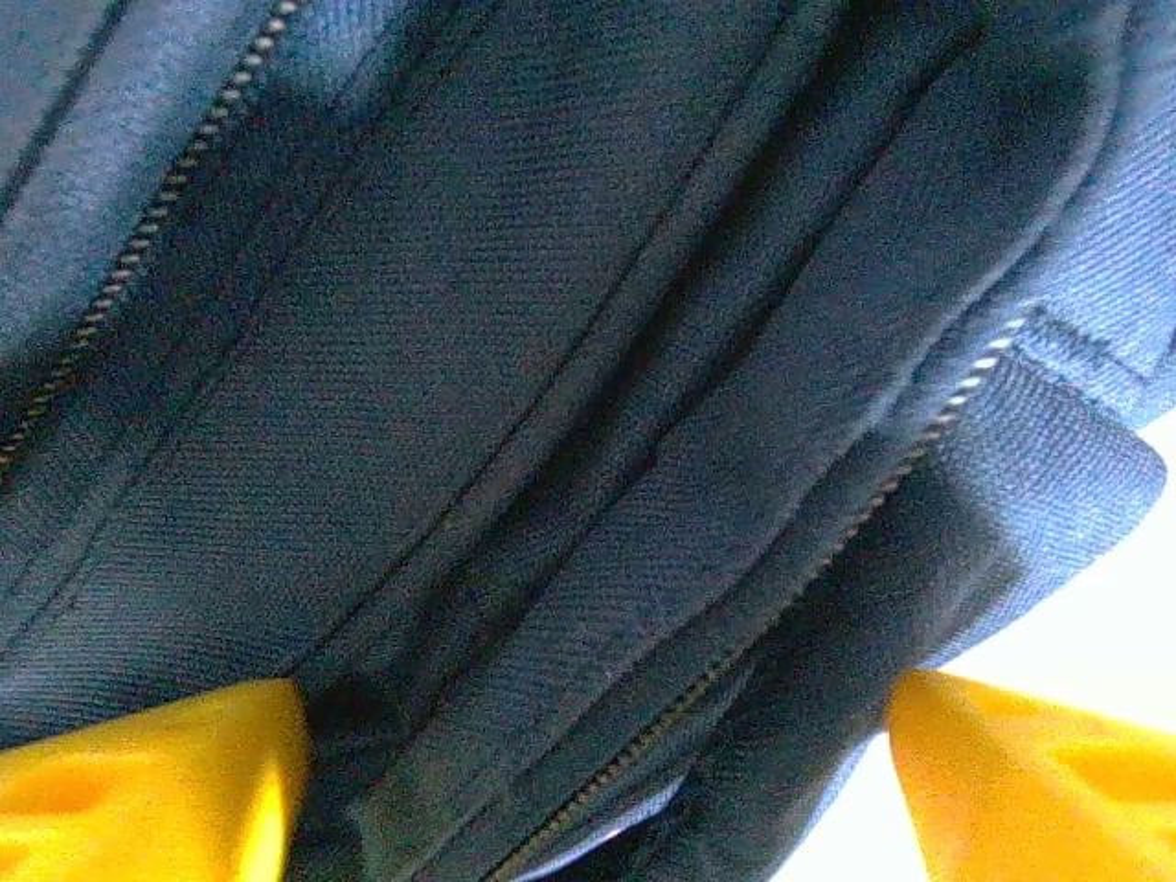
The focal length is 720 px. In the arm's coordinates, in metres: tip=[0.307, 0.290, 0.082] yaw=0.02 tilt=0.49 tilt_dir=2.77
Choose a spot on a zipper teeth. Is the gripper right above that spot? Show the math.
Zipper teeth: at (607, 776)
Spot straight below the gripper: (598, 713)
Error right in the picture ≈ 0.003 m
Error up in the picture ≈ -0.006 m
Picture right, in the arm's axes = (cos(yaw), sin(yaw)) = (cos(0.02), sin(0.02)) = (1.000, 0.020)
Picture up, in the arm's axes = (-sin(yaw), cos(yaw)) = (-0.020, 1.000)
Move = error right * picture right + error up * picture up = 0.003 * (1.000, 0.020) + (-0.006) * (-0.020, 1.000) = (0.003, -0.006) m
Target = tip + move = (0.307, 0.290) + (0.003, -0.006) = (0.310, 0.284) m
Distance to move = sqrt(0.003^2 + (-0.006)^2) = 0.007 m
Lined up (within 0.02 m)? 0.007 < 0.02, so yes
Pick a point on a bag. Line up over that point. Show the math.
Bag: at (585, 386)
Spot straight below the gripper: (598, 713)
Error right in the picture ≈ -0.001 m
Error up in the picture ≈ 0.043 m
Picture right, in the arm's axes = (cos(yaw), sin(yaw)) = (cos(0.02), sin(0.02)) = (1.000, 0.020)
Picture up, in the arm's axes = (-sin(yaw), cos(yaw)) = (-0.020, 1.000)
Move = error right * picture right + error up * picture up = -0.001 * (1.000, 0.020) + 0.043 * (-0.020, 1.000) = (-0.002, 0.043) m
Target = tip + move = (0.307, 0.290) + (-0.002, 0.043) = (0.305, 0.333) m
Distance to move = sqrt((-0.002)^2 + 0.043^2) = 0.043 m
Lined up before moving (within 0.02 m)? 0.043 >= 0.02, so no
